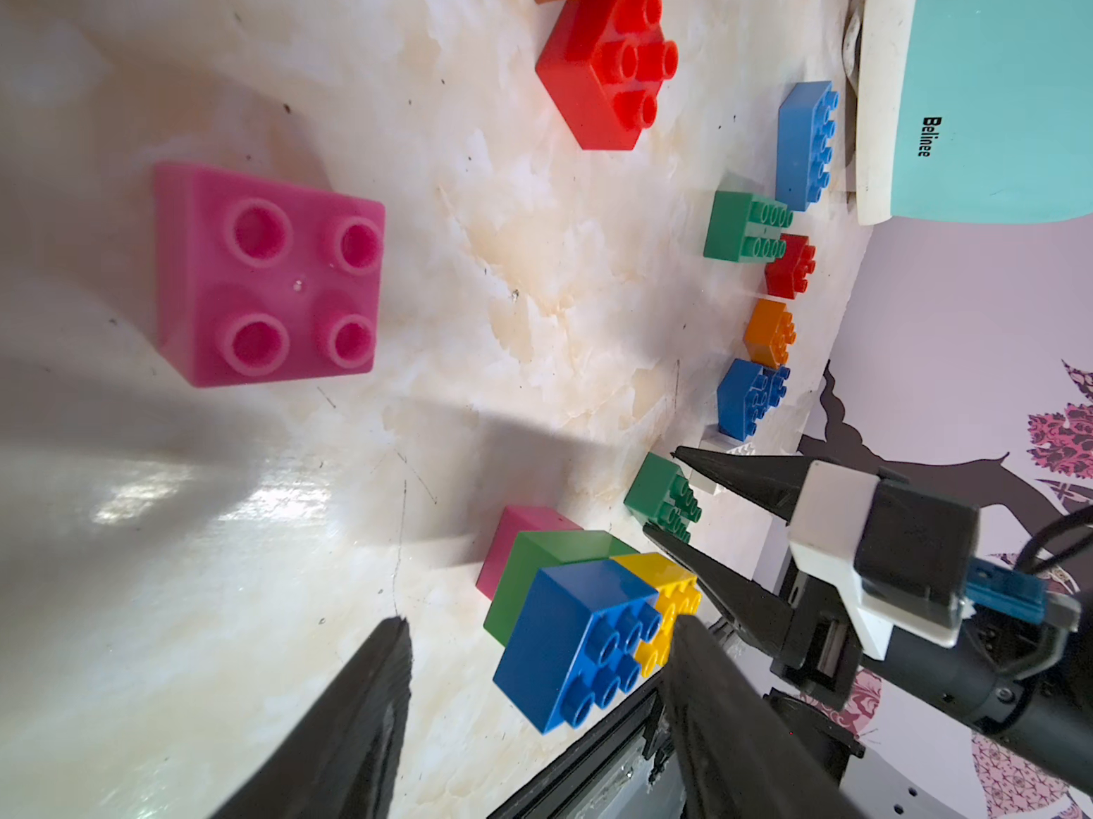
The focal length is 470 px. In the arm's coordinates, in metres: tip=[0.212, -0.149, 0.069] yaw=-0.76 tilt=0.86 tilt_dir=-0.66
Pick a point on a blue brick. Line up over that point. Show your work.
Blue brick: pixel (588, 617)
Going straight down, the gripper lands at: (376, 521)
Error right in the image ≈ 0.023 m
Error up in the image ≈ -0.014 m
Image right, in the arm's axes = (cos(yaw), sin(yaw)) = (cos(-0.76), sin(-0.76)) = (0.725, -0.689)
Image up, in the arm's axes = (-sin(yaw), cos(yaw)) = (0.689, 0.725)
Move = error right × image right + error up × image up = 0.023 × (0.725, -0.689) + (-0.014) × (0.689, 0.725) = (0.007, -0.026) m
Target = tip + move = (0.212, -0.149) + (0.007, -0.026) = (0.219, -0.175) m
Length of the move = √(0.007² + (-0.026)²) = 0.027 m
Lined up already (within 0.02 m)? 0.027 ≥ 0.02, so no
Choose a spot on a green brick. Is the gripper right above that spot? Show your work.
Green brick: pixel (663, 503)
Going straight down, the gripper lands at: (376, 521)
Error right in the image ≈ 0.150 m
Error up in the image ≈ -0.069 m (measured parallel to the ground, though from here the point appears above the landing spot)
Image right, in the arm's axes = (cos(yaw), sin(yaw)) = (cos(-0.76), sin(-0.76)) = (0.725, -0.689)
Image up, in the arm's axes = (-sin(yaw), cos(yaw)) = (0.689, 0.725)
Move = error right × image right + error up × image up = 0.150 × (0.725, -0.689) + (-0.069) × (0.689, 0.725) = (0.061, -0.153) m
Target = tip + move = (0.212, -0.149) + (0.061, -0.153) = (0.273, -0.302) m
Length of the move = √(0.061² + (-0.153)²) = 0.165 m
Lined up (within 0.02 m)? 0.165 ≥ 0.02, so no
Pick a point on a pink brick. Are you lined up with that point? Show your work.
Pink brick: pixel (268, 251)
Going straight down, the gripper lands at: (376, 521)
Error right in the image ≈ -0.022 m
Error up in the image ≈ 0.073 m
Image right, in the arm's axes = (cos(yaw), sin(yaw)) = (cos(-0.76), sin(-0.76)) = (0.725, -0.689)
Image up, in the arm's axes = (-sin(yaw), cos(yaw)) = (0.689, 0.725)
Move = error right × image right + error up × image up = -0.022 × (0.725, -0.689) + 0.073 × (0.689, 0.725) = (0.034, 0.068) m
Target = tip + move = (0.212, -0.149) + (0.034, 0.068) = (0.246, -0.081) m
Length of the move = √(0.034² + 0.068²) = 0.076 m
Lined up (within 0.02 m)? 0.076 ≥ 0.02, so no
